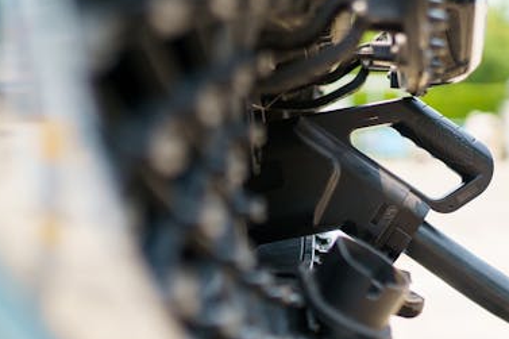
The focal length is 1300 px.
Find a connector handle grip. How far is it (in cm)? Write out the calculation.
Pixel: (424, 138)
Opposite edges: (309, 116), (490, 178)
Size in the image = sqrt((490 - 309)^2 + (178 - 116)^2) = 191 px
Physical size ≈ 15.0 cm
Depth = focal length * physical size / size in the image = 1300 * 15.0 / 191 = 102.1 cm
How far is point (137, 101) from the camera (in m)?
0.96
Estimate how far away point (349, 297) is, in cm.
99.0
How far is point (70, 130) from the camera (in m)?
0.95
